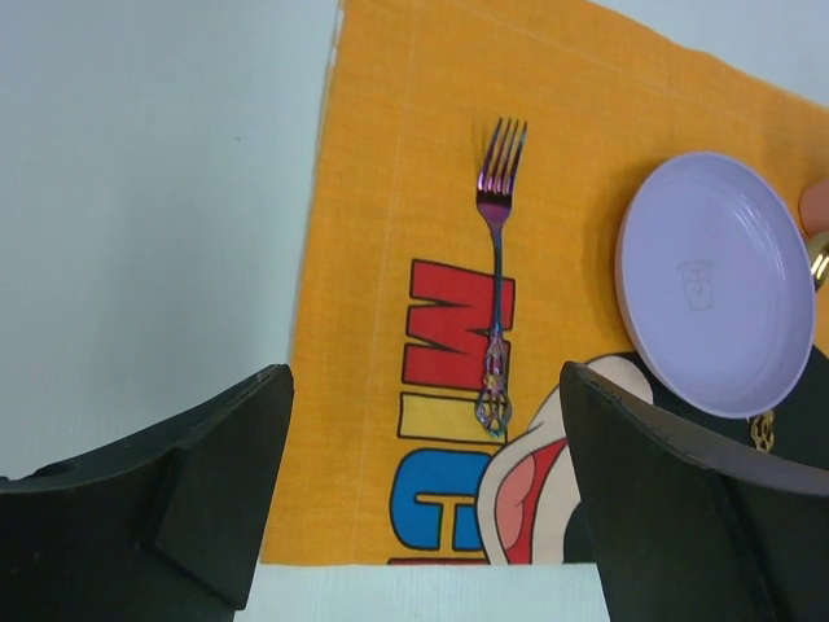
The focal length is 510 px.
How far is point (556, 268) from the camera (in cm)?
35.0
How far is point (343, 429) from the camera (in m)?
0.285
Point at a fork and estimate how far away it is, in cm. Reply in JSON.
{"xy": [495, 259], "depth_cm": 33.3}
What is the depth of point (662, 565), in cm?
8.4
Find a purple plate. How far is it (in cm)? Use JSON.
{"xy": [713, 279], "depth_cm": 39.9}
